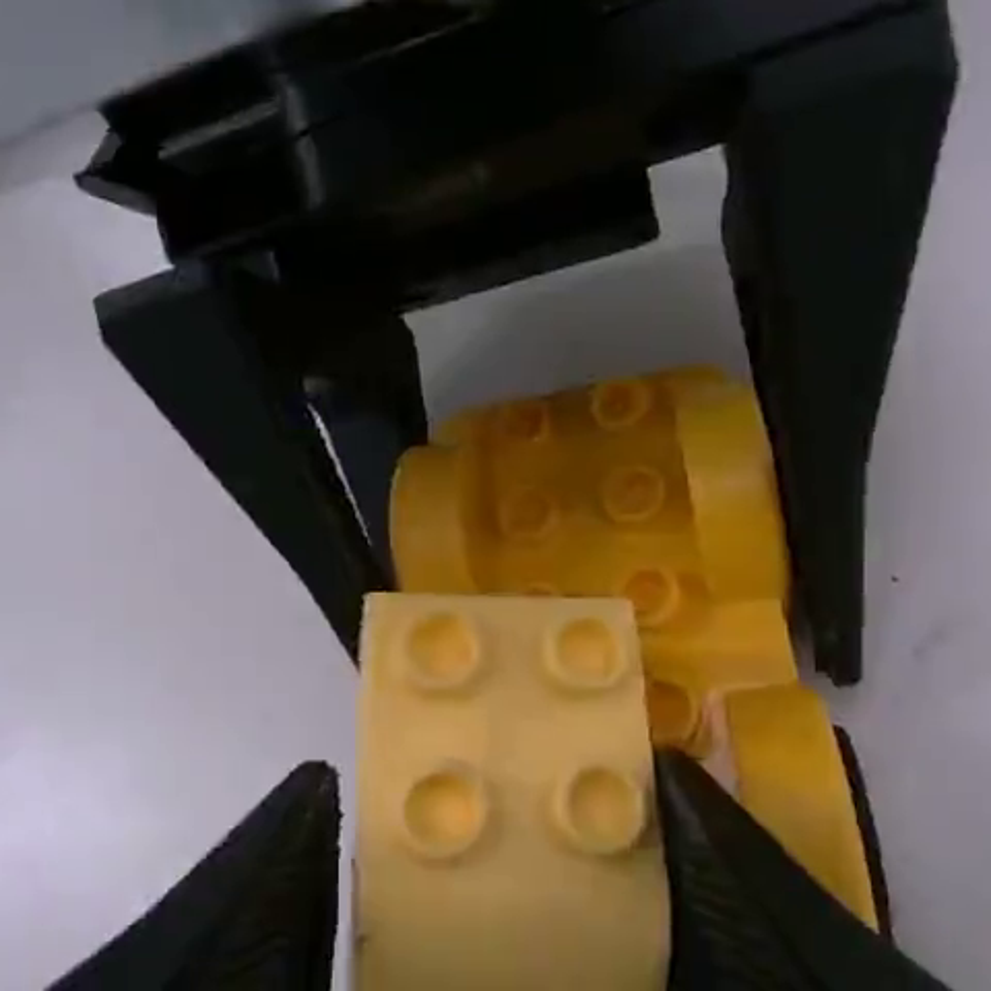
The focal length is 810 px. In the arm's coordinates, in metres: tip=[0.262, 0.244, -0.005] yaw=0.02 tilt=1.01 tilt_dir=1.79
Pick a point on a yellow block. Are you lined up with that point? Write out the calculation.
Yellow block: at (504, 713)
Spot straight below the gripper: (495, 801)
Gap right in the image ≈ 0.005 m
Gap up in the image ≈ 0.007 m
Image right, in the arm's axes = (cos(yaw), sin(yaw)) = (cos(0.02), sin(0.02)) = (1.000, 0.020)
Image up, in the arm's axes = (-sin(yaw), cos(yaw)) = (-0.020, 1.000)
Move = gap right × image right + gap up × image up = 0.005 × (1.000, 0.020) + 0.007 × (-0.020, 1.000) = (0.005, 0.007) m
New position = tip + move = (0.262, 0.244) + (0.005, 0.007) = (0.267, 0.251) m
Distance to move = √(0.005² + 0.007²) = 0.009 m
Lined up (within 0.02 m)? 0.009 < 0.02, so yes
